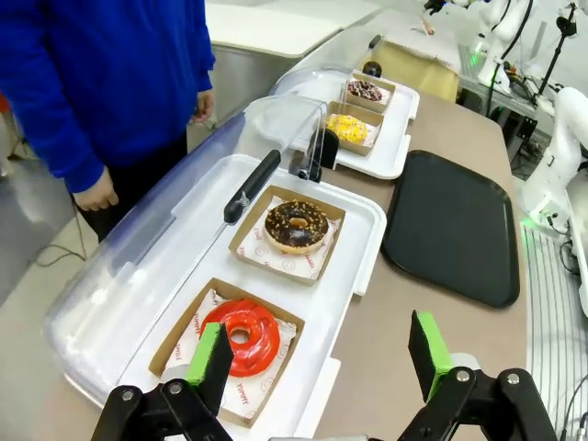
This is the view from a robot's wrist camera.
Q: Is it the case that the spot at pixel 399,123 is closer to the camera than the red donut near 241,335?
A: No.
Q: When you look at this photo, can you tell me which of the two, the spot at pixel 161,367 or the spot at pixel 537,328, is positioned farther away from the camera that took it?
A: The spot at pixel 537,328.
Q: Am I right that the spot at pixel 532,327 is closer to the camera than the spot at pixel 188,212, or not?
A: No.
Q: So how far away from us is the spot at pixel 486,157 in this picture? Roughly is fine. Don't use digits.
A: Seventy-five centimetres.
